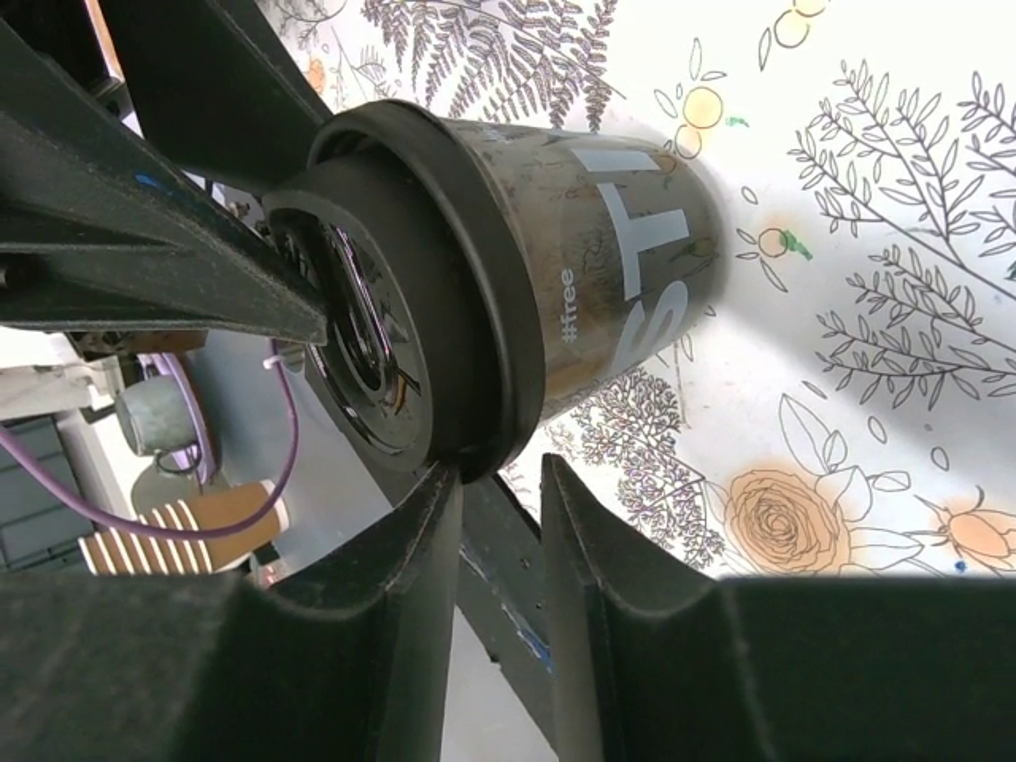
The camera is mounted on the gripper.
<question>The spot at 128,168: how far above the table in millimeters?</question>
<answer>140mm</answer>
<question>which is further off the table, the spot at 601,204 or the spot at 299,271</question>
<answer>the spot at 299,271</answer>
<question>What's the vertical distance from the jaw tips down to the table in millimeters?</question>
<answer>87mm</answer>
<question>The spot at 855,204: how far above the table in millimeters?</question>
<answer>0mm</answer>
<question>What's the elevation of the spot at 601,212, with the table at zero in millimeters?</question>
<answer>58mm</answer>
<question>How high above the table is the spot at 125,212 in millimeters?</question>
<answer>142mm</answer>
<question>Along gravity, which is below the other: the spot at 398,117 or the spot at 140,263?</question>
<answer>the spot at 398,117</answer>
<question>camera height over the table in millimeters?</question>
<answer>167mm</answer>
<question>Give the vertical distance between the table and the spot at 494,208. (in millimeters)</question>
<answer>92mm</answer>
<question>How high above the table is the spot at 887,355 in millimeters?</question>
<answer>0mm</answer>
